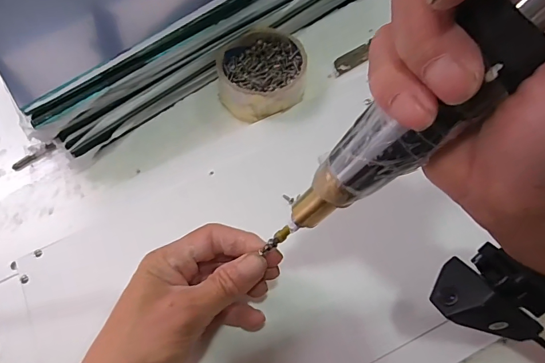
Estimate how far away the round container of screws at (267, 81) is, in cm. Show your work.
Endpoints: (258, 29), (257, 121)
Real size: about 9.0 cm
Apparent size = sqrt((258 - 257)^2 + (121 - 29)^2) = 92 px
Focal length: about 390 px
Distance from the camera = focal length * real size / apparent size = 390 * 9.0 / 92 = 38.2 cm
